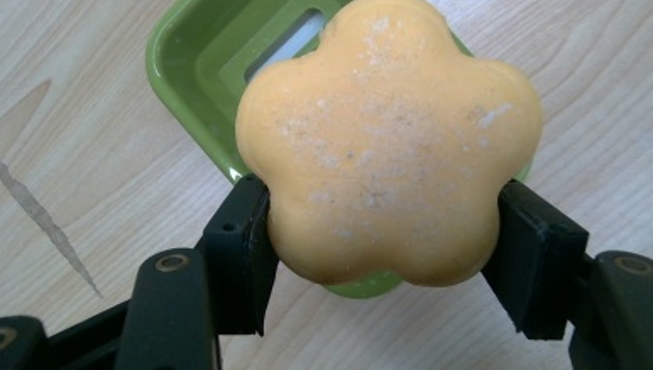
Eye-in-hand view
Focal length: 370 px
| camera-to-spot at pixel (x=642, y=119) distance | 0.143m. |
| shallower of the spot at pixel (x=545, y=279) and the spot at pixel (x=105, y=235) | The spot at pixel (x=545, y=279). |
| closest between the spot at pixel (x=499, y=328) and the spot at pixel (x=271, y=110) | The spot at pixel (x=271, y=110). |
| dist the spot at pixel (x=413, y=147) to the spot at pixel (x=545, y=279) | 0.036m. |
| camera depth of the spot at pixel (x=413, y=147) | 0.069m. |
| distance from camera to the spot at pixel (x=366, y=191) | 0.071m. |
